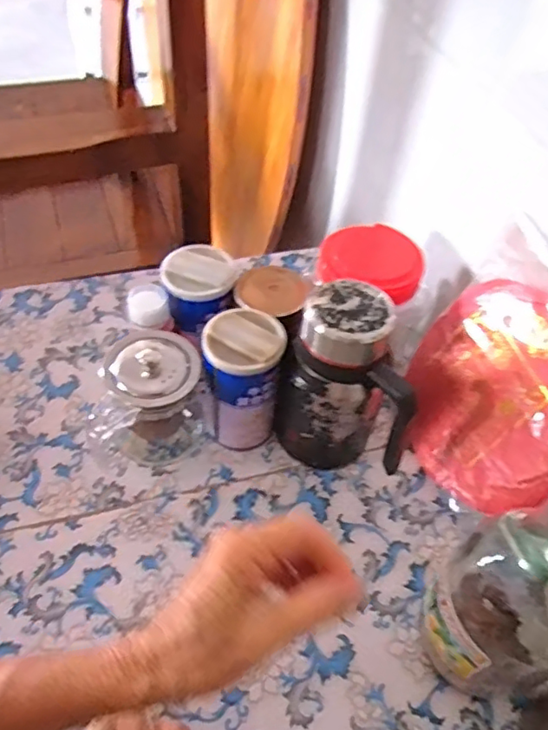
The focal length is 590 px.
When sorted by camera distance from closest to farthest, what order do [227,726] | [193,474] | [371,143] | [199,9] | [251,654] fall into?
[251,654]
[227,726]
[193,474]
[199,9]
[371,143]

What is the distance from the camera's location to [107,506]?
1.643 ft

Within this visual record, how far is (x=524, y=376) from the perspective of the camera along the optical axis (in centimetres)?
44.5

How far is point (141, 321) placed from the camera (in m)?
0.502

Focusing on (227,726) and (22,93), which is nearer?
(227,726)

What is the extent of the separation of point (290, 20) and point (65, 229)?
45.7cm

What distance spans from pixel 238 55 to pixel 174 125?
29.6 centimetres

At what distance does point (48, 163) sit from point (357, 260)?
398mm

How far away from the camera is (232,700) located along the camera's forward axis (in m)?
0.412

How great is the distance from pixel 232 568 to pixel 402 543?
0.836ft

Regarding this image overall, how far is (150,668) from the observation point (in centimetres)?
27.2

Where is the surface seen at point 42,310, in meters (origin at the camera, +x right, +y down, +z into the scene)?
(-0.253, -0.059, 0.640)

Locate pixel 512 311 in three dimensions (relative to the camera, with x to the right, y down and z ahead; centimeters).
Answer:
(18.7, -4.2, 46.1)

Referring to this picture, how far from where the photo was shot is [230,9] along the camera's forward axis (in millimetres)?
956

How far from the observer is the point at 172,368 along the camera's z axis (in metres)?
0.469

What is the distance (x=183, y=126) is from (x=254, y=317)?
0.355 meters

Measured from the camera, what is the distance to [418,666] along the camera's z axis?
0.436m

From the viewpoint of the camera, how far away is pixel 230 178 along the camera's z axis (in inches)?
44.10

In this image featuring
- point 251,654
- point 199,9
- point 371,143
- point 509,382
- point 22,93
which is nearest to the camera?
point 251,654

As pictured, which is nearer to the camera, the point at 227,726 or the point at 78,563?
the point at 227,726

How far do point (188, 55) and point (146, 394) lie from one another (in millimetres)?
415

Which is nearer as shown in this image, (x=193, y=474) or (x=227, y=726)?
(x=227, y=726)

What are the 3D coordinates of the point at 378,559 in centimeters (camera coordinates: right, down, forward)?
(8.7, 16.1, 48.5)
